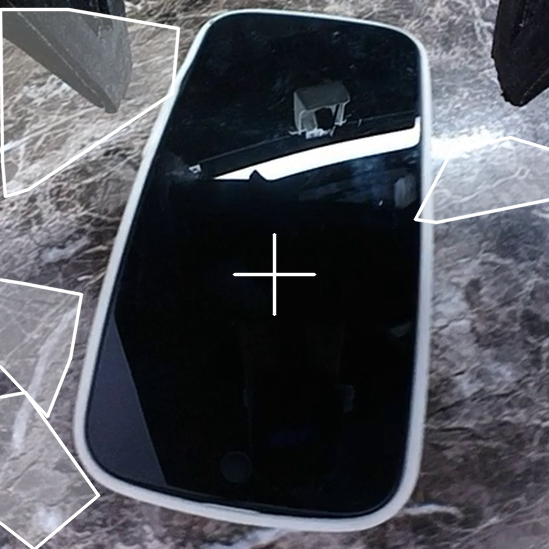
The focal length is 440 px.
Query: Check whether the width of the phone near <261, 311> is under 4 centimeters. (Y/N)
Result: N
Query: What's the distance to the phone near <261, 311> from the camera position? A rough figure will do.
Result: 10 centimeters
